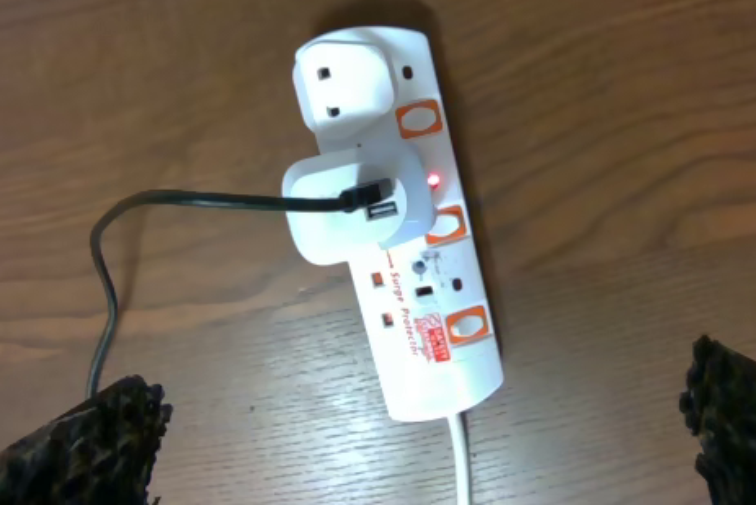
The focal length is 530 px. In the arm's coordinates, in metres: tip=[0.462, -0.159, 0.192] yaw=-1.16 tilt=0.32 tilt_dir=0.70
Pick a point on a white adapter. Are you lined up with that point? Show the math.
White adapter: at (363, 72)
Where the gripper would land: (435, 236)
Gap right in the picture: about -0.035 m
Gap up in the picture: about 0.081 m
Picture right, in the arm's axes = (cos(yaw), sin(yaw)) = (cos(-1.16), sin(-1.16)) = (0.399, -0.917)
Picture up, in the arm's axes = (-sin(yaw), cos(yaw)) = (0.917, 0.399)
Move = gap right * picture right + gap up * picture up = -0.035 * (0.399, -0.917) + 0.081 * (0.917, 0.399) = (0.060, 0.064) m
Goal = tip + move = (0.462, -0.159) + (0.060, 0.064) = (0.522, -0.095) m
Distance to move = sqrt(0.060^2 + 0.064^2) = 0.088 m
Lined up (within 0.02 m)? 0.088 >= 0.02, so no
